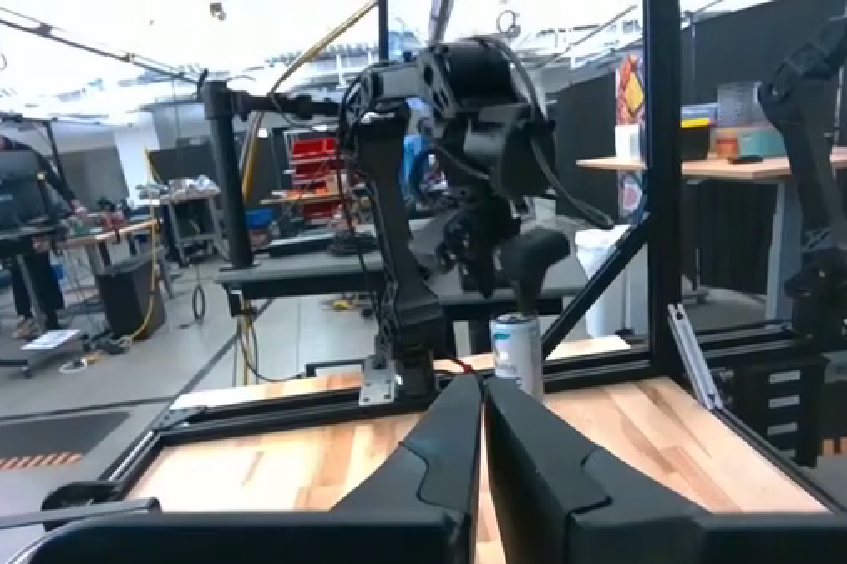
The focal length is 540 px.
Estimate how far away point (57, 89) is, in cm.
472.9
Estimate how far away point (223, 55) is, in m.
4.856
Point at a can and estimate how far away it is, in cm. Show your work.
Location: (515, 326)
Edges: (493, 360), (541, 355)
Apparent size = sqrt((541 - 493)^2 + (360 - 355)^2) = 48 px
Real size ≈ 5.7 cm
Depth = focal length * real size / apparent size = 540 * 5.7 / 48 = 64.1 cm
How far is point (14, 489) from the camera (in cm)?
230.3
